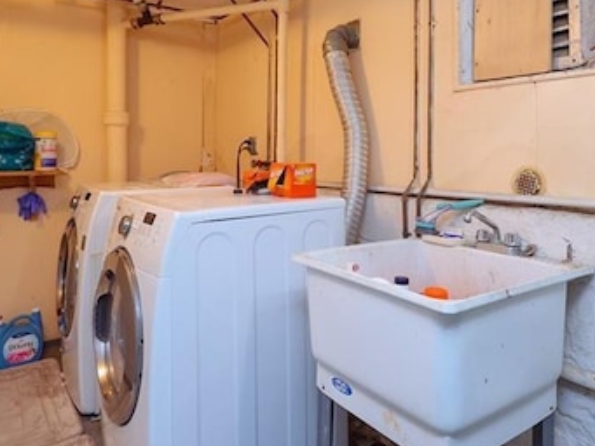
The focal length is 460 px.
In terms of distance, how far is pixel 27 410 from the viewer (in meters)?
2.41

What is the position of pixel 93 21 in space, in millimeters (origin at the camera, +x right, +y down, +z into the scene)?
(-1346, -1352, 2984)

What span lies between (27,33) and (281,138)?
1.75 metres

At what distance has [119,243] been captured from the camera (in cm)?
176

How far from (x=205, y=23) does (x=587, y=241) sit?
298cm

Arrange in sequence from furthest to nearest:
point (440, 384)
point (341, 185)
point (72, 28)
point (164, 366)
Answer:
point (72, 28) → point (341, 185) → point (164, 366) → point (440, 384)

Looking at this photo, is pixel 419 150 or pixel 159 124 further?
pixel 159 124

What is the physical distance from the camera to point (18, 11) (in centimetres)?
277

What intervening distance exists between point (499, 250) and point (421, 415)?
699mm

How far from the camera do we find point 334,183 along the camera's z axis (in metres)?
2.40

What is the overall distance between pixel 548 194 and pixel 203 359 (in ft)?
4.09

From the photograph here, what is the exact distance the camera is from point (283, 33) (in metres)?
2.43

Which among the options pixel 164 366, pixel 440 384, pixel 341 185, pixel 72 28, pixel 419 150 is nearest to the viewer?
pixel 440 384

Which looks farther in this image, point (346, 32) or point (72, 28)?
point (72, 28)

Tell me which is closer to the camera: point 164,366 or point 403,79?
point 164,366

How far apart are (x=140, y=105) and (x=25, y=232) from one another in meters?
1.09

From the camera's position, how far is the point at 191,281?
149 centimetres

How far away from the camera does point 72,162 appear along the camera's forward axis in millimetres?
2992

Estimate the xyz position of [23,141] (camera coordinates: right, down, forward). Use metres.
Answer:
(-1.60, -0.50, 2.76)

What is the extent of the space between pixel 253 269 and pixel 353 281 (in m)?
0.48

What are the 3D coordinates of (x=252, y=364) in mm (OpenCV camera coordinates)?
(-148, 477, 1661)

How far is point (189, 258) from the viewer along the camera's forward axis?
1.47 m

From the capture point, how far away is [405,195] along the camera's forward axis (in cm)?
196
